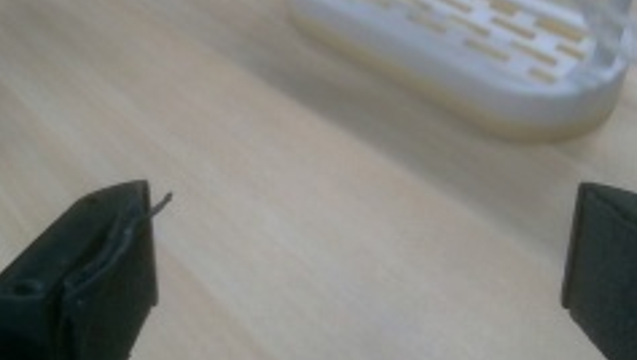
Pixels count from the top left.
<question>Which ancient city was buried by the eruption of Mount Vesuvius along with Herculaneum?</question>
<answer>Pompeii</answer>
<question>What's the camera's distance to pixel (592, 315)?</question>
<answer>9.1 centimetres</answer>
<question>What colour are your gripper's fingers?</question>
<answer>They are black or very dark grey.</answer>
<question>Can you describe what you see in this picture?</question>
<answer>Two dark gripper fingers are held above a light wood-grain surface, with a pale, rounded, slotted tray-like object partly in view at the top right.</answer>
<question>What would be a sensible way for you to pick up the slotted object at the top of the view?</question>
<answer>Grip it gently by its rim.</answer>
